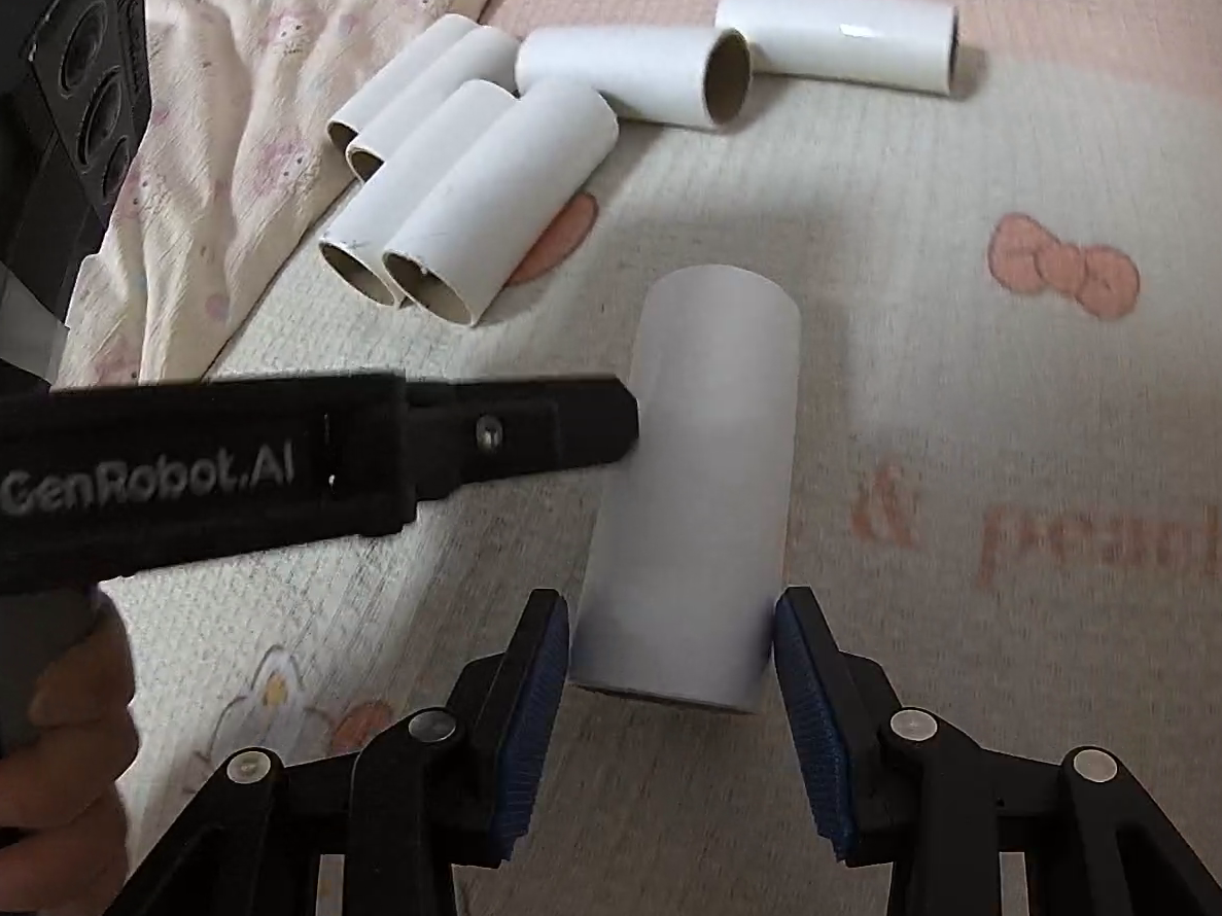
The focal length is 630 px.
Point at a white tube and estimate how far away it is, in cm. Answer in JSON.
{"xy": [681, 591], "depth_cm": 12.1}
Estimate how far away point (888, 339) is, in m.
0.175
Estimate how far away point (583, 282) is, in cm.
21.6
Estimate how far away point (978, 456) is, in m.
0.152
